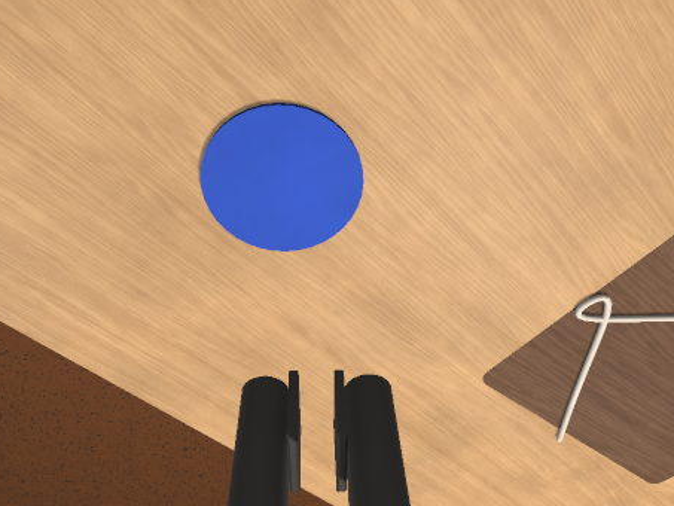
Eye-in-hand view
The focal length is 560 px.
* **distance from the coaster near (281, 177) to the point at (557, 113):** 17.1 centimetres
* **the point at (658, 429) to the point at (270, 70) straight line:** 47.6 centimetres
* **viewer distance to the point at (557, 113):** 34.1 centimetres
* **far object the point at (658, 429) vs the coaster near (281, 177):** the point at (658, 429)
